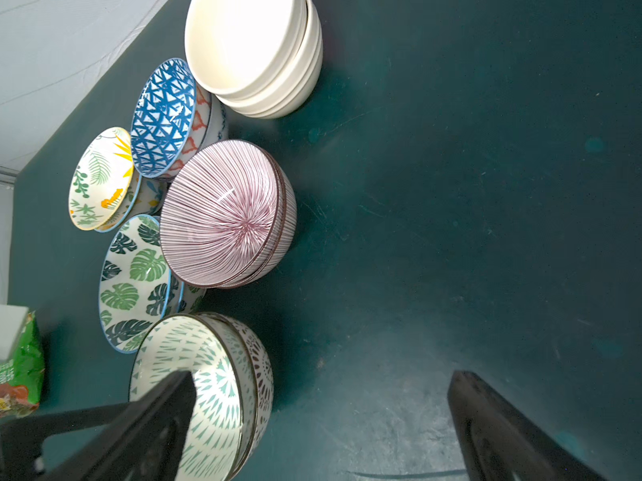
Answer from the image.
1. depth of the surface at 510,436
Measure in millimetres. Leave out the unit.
69
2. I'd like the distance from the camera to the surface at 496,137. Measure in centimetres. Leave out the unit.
20
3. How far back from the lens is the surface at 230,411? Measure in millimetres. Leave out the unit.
223
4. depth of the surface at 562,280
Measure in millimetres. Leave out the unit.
175
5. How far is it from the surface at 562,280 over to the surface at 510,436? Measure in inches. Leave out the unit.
6
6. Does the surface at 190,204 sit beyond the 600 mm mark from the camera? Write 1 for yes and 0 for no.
0
